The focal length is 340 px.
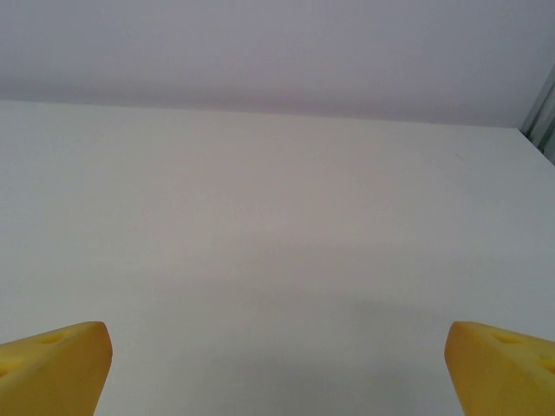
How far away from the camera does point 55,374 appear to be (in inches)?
2.82

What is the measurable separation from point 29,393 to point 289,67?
0.438 metres

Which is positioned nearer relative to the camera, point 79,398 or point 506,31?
point 79,398

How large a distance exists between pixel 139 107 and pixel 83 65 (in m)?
0.095

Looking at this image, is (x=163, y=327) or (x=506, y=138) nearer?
(x=163, y=327)

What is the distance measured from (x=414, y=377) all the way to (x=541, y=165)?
30.7 cm

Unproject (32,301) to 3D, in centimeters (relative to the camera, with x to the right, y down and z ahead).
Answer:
(-16.3, 6.2, 22.2)

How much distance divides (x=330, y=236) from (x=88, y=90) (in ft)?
1.406

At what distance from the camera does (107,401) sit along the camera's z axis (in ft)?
0.576

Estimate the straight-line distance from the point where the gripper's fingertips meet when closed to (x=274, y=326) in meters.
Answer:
0.124

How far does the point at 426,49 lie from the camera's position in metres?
0.408

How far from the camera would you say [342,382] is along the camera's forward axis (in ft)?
0.607

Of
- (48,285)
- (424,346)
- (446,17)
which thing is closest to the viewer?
(424,346)

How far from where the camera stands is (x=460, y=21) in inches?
15.14

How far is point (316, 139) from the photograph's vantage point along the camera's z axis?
1.309ft

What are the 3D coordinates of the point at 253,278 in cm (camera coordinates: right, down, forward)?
(-1.8, 5.0, 23.9)

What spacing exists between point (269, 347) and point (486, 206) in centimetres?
23.7

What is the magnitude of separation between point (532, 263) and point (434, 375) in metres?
0.134

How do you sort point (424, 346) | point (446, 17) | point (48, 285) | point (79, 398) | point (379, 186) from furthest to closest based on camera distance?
point (446, 17) → point (379, 186) → point (48, 285) → point (424, 346) → point (79, 398)

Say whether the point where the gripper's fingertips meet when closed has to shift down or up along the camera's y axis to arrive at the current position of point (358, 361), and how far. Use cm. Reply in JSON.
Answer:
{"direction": "down", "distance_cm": 5.3}

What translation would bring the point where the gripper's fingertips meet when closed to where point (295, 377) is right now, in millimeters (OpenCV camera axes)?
(8, 58, 93)

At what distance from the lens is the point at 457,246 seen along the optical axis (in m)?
0.267

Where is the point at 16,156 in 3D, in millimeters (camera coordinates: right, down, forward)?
(-284, -55, 361)

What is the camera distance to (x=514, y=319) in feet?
0.712

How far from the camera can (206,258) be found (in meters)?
0.253

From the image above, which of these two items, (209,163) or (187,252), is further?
(209,163)

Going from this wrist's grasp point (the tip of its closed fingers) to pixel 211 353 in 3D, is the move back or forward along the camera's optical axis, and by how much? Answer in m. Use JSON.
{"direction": "forward", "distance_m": 0.103}
